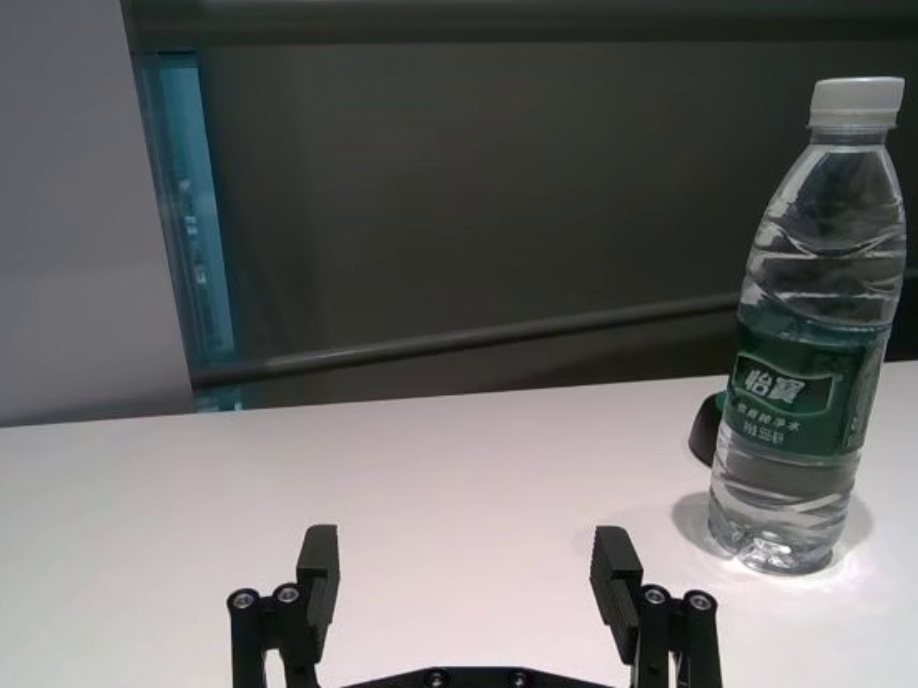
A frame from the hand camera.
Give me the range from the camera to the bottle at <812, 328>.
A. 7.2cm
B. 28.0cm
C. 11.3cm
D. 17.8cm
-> B.
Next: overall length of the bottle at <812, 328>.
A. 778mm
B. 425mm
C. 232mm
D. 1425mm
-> C.
